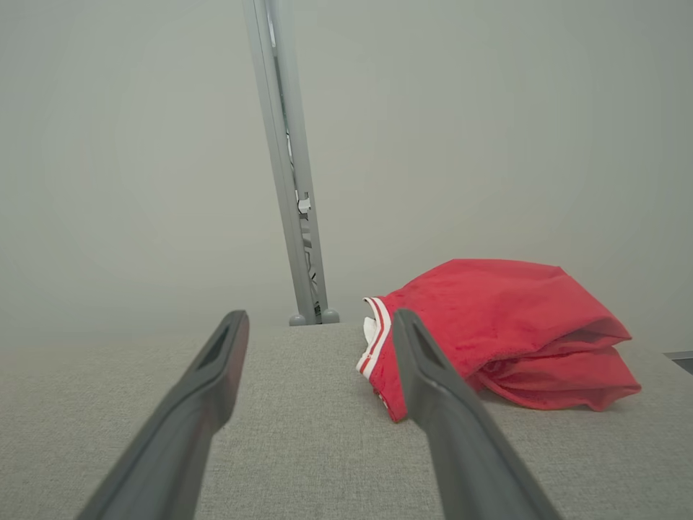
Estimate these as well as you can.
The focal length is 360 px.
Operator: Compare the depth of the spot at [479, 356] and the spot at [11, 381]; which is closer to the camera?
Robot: Of the spot at [479, 356] and the spot at [11, 381], the shallower in depth is the spot at [479, 356].
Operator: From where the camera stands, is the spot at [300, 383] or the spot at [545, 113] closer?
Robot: In the comparison between the spot at [300, 383] and the spot at [545, 113], the closer to the camera is the spot at [300, 383].
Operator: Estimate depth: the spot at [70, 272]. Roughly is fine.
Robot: The spot at [70, 272] has a depth from the camera of 74 cm.
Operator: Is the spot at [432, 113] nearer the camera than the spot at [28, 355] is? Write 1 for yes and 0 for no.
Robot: 0
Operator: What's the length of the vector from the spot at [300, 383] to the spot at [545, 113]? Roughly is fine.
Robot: The spot at [300, 383] and the spot at [545, 113] sit about 61 cm from each other.
